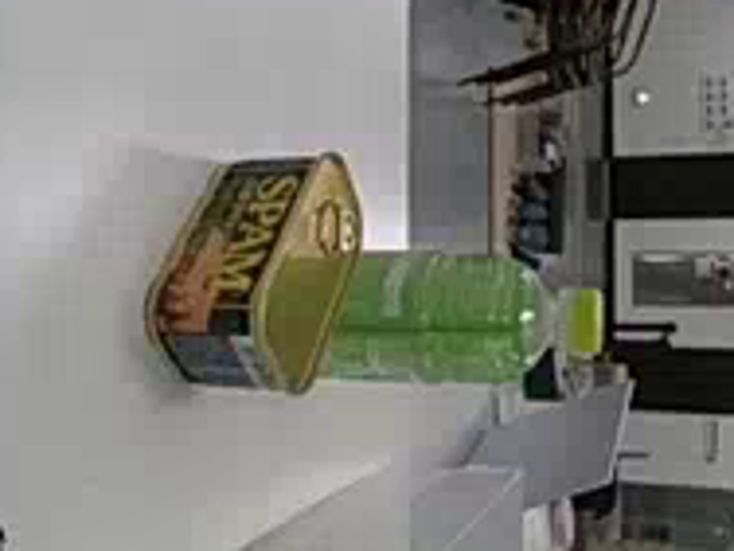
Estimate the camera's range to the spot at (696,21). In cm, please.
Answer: Approximately 748.7 centimeters.
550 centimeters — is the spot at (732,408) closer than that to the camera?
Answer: No.
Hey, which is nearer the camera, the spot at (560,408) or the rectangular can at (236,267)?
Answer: The rectangular can at (236,267).
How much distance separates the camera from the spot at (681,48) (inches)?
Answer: Approximately 297.6 inches.
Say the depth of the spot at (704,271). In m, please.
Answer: Approximately 7.591 meters.
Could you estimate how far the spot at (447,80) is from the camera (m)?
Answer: Approximately 3.764 meters.
